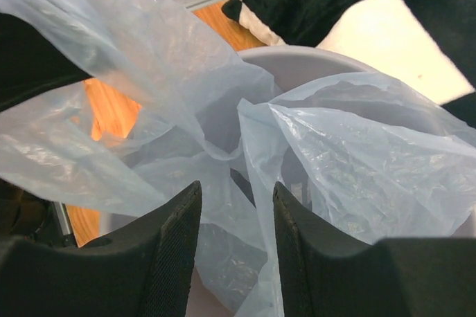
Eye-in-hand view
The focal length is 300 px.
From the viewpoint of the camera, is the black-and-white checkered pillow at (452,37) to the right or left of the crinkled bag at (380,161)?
right
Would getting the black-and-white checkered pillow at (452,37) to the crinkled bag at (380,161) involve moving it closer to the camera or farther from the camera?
closer
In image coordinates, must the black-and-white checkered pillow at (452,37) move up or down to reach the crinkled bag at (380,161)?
down
